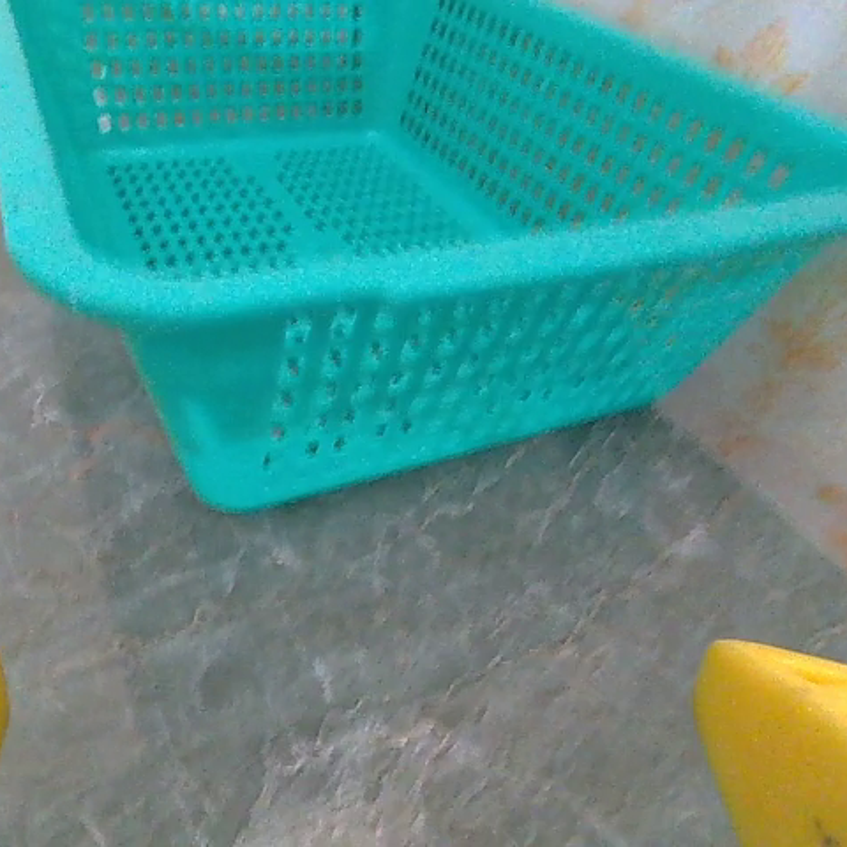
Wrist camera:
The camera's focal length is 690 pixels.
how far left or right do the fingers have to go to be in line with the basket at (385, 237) For the basket at (385, 237): 0.7in right.
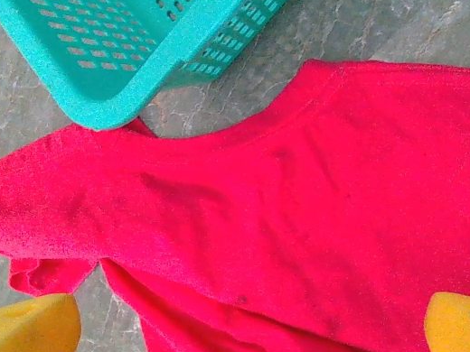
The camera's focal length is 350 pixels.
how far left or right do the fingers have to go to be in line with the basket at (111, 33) For the basket at (111, 33): 3.5in left.
